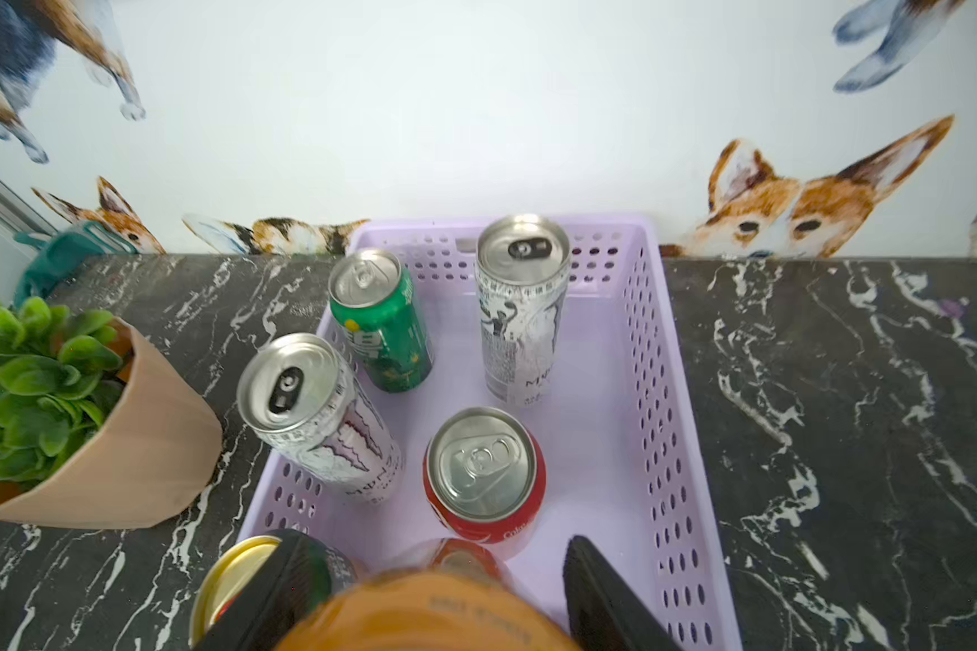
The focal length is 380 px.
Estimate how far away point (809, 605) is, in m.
0.223
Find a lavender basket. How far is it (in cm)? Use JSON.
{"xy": [611, 423], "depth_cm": 30.0}
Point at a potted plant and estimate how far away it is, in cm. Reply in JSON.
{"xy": [80, 440], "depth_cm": 25.0}
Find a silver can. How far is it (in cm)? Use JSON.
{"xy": [308, 412], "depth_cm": 18.7}
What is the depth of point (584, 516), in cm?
26.8
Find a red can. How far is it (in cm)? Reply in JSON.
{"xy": [484, 468], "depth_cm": 18.8}
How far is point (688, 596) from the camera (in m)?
0.196
